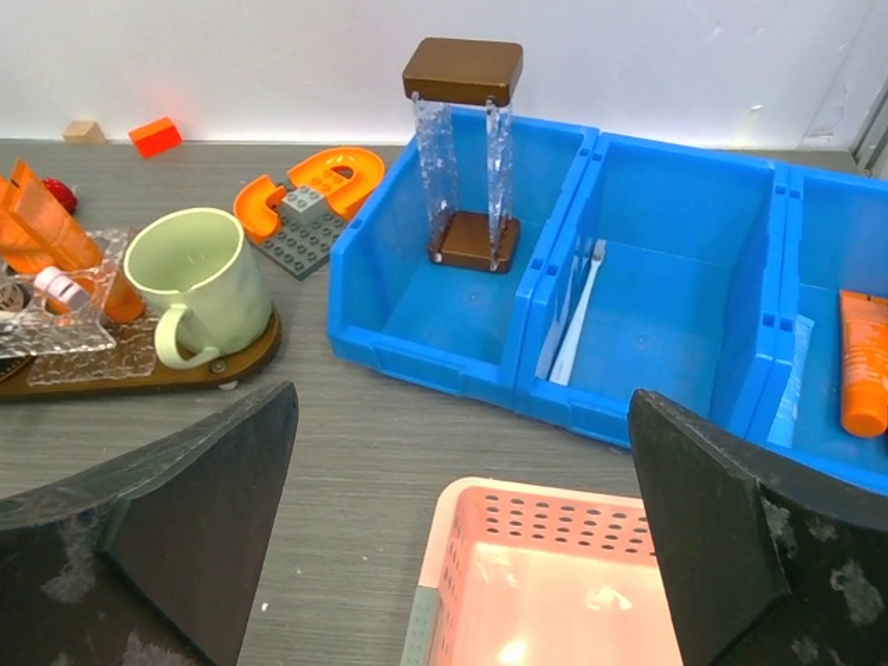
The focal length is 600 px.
**Measure the pale green ceramic mug near column 190, row 264 for me, longest side. Measure in millimeters.**
117 mm

**Grasp planning: width of the pale green ceramic mug near column 190, row 264? Measure in millimeters.**
79 mm

**I need the actual distance from the pink perforated basket near column 541, row 593 to the white toothbrush near column 566, row 357, not the on-screen one. Measure in millimeters.**
185 mm

**Is the pale green ceramic mug near column 190, row 264 or the pink perforated basket near column 541, row 593 the nearer one?**
The pink perforated basket

**Could you work out the distance between the glossy orange plastic toothpaste tube near column 869, row 312 and the pale green ceramic mug near column 190, row 264? Measure in millimeters.**
561 mm

**How far does the white toothbrush near column 566, row 357 lie from the point of view of this shot? Measure in millimeters.**
490 mm

